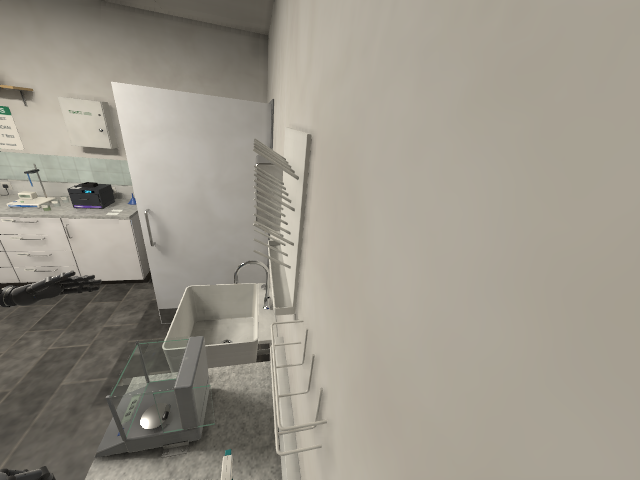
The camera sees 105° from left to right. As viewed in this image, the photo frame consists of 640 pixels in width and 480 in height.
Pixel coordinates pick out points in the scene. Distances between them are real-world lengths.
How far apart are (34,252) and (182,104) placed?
2392mm

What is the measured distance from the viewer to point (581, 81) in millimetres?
102

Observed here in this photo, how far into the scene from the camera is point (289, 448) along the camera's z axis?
779 mm

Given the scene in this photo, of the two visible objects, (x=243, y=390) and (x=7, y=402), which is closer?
(x=243, y=390)

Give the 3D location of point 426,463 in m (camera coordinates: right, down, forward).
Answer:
(0.083, 0.175, 0.193)

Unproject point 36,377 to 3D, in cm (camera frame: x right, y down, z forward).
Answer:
(-218.1, 105.8, 189.6)

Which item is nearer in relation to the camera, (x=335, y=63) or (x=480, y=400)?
(x=480, y=400)

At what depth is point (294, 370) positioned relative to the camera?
84.6 cm

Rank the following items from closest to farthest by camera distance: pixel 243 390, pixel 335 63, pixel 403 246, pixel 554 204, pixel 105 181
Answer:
pixel 554 204 → pixel 403 246 → pixel 335 63 → pixel 243 390 → pixel 105 181

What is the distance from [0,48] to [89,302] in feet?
8.341

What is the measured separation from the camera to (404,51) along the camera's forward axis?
0.223 meters

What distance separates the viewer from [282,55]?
49.70 inches

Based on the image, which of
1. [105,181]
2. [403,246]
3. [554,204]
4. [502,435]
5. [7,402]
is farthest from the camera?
[105,181]

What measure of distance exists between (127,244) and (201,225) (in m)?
1.245

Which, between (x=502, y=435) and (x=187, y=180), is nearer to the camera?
(x=502, y=435)

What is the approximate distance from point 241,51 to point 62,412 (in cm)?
354.8

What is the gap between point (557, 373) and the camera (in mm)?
109

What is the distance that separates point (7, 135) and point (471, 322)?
430.6cm

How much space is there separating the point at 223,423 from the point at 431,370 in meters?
1.093

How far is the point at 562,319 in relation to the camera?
0.353 feet

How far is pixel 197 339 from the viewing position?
0.932 metres

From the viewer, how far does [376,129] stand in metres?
0.274

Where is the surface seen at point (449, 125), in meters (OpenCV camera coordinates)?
(0.090, -0.079, 0.171)
